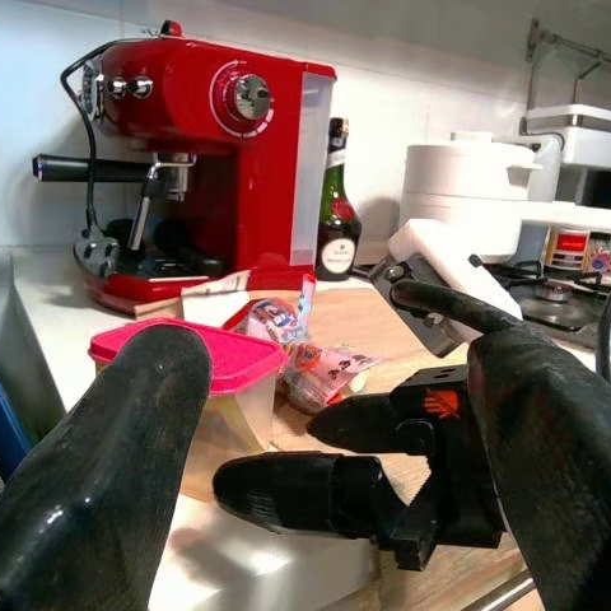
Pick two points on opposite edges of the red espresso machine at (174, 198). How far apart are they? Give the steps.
True size ≈ 25.0 cm
Edge pixels: (163, 298), (193, 40)
Size in the image = √((193 - 163)² + (298 - 40)²) = 260 px
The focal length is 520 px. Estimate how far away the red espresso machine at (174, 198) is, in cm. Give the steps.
Distance from the camera = focal length × true size / size in the image = 520 × 25.0 / 260 = 50.0 cm
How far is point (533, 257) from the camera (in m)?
0.913
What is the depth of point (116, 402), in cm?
7.0
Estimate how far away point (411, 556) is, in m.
0.161
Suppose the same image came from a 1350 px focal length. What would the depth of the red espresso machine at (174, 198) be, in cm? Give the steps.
Distance from the camera = focal length × true size / size in the image = 1350 × 25.0 / 260 = 129.8 cm
